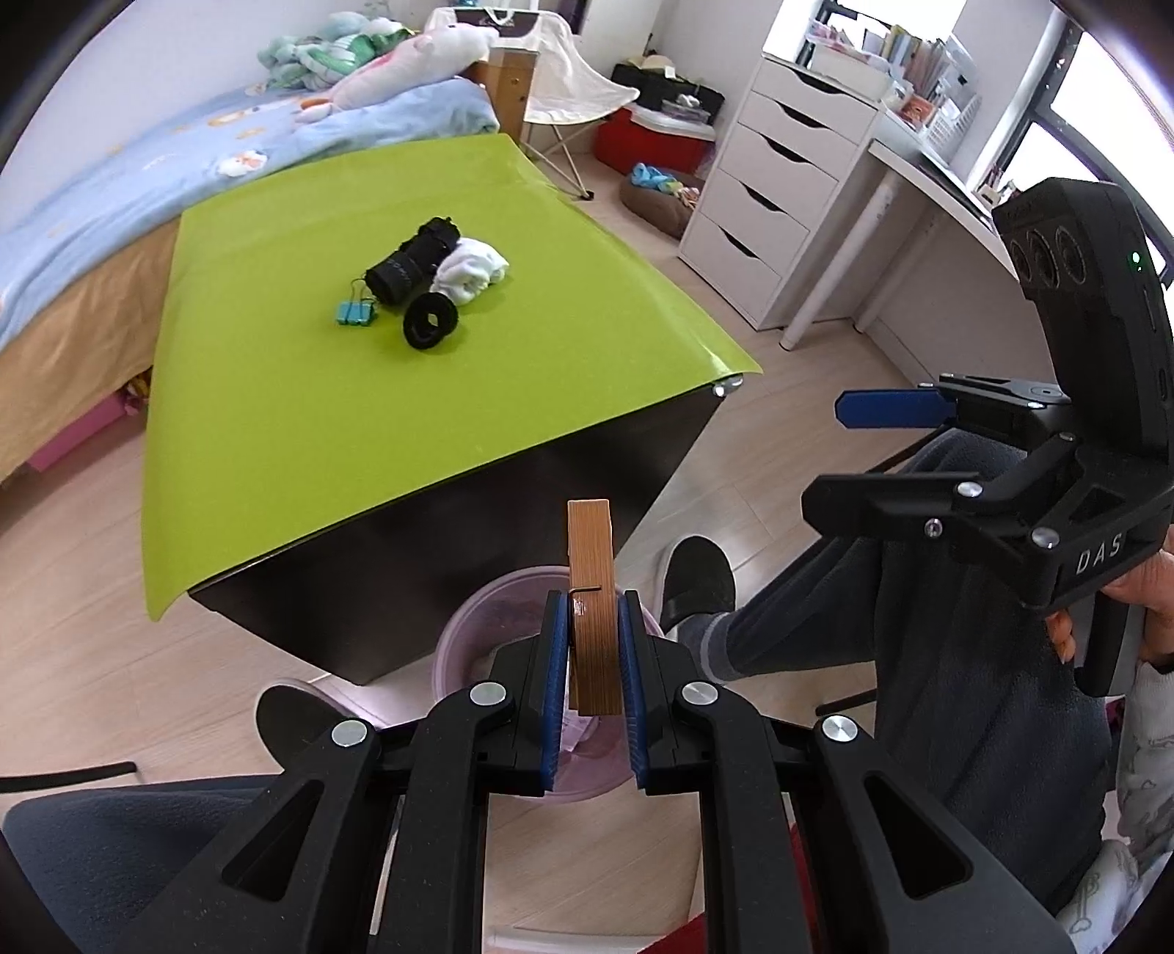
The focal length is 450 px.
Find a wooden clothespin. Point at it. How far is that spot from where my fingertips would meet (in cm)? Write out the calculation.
Where the fingertips would meet: pixel (592, 614), depth ≈ 13.1 cm
Wooden clothespin: pixel (596, 693), depth ≈ 11.2 cm
Ahead = object depth − fingertip depth = 11.2 − 13.1 = -1.9 cm
Right of the fingertips ≈ 0.1 cm
Down from the fingertips ≈ 1.8 cm
Straight-line distance = √(ahead² + right² + down²) = √((-1.9)² + 0.1² + 1.8²) = 2.6 cm
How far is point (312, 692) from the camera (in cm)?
44.0
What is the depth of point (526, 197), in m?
0.427
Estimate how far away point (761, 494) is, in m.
0.793
